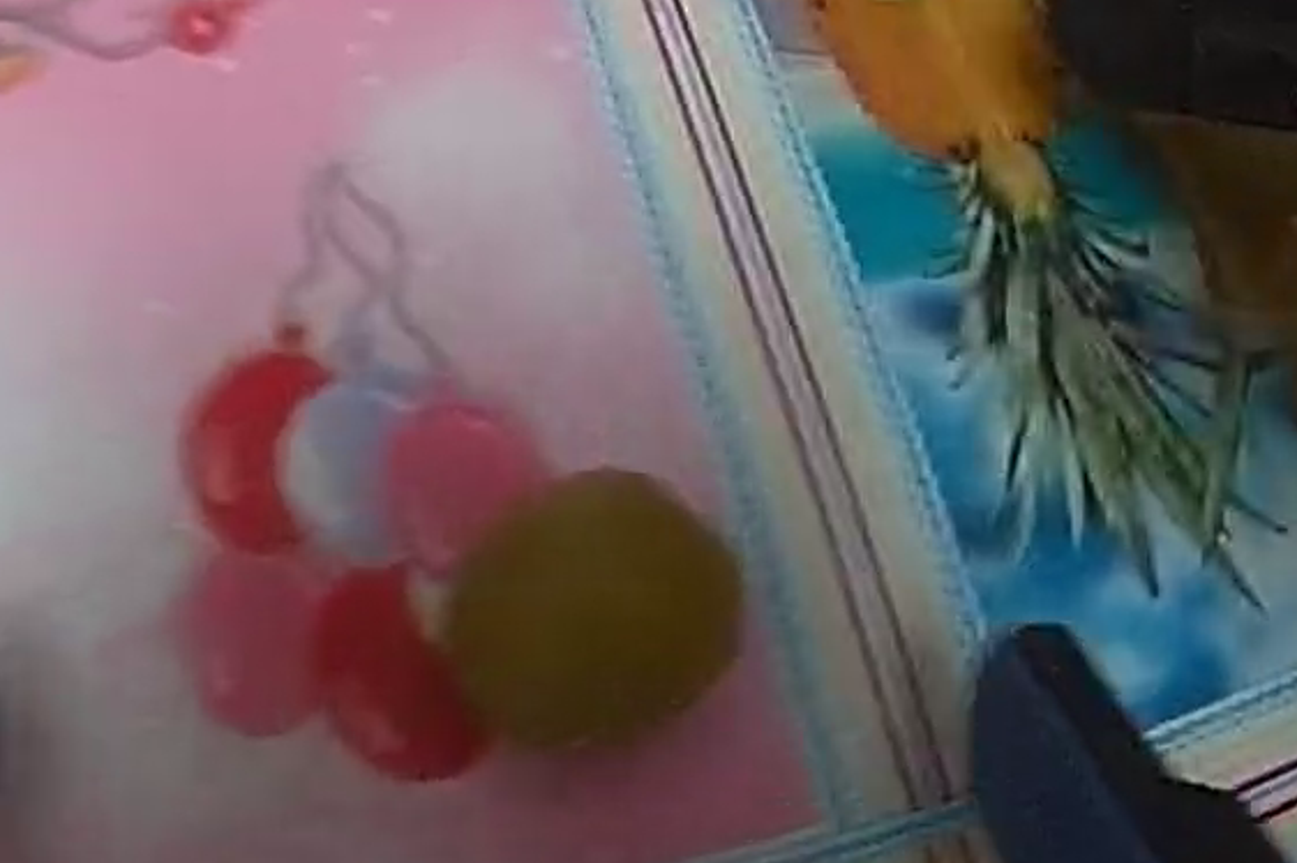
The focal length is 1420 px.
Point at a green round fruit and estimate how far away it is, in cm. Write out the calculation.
Position in the image: (589, 617)
Edges: (484, 723), (694, 513)
Size in the image = sqrt((694 - 484)**2 + (723 - 513)**2) = 297 px
Actual size ~ 2.5 cm
Depth = focal length * actual size / size in the image = 1420 * 2.5 / 297 = 12.0 cm
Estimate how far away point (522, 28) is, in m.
0.165
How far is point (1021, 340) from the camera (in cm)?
14.9
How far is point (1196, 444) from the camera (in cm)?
14.3
